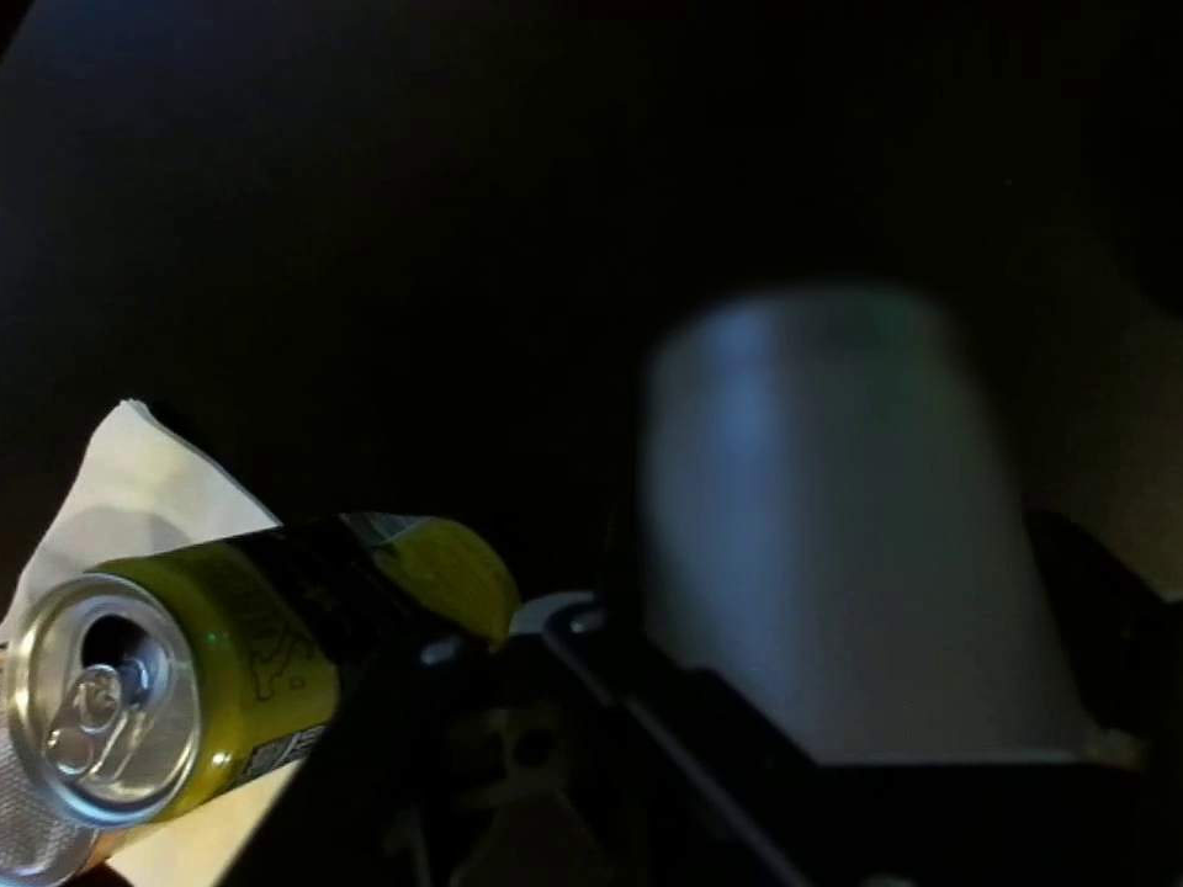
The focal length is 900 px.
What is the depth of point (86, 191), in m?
0.372
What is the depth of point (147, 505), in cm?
35.5
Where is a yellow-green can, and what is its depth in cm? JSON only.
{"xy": [187, 657], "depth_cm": 18.6}
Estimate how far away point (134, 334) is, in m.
0.367
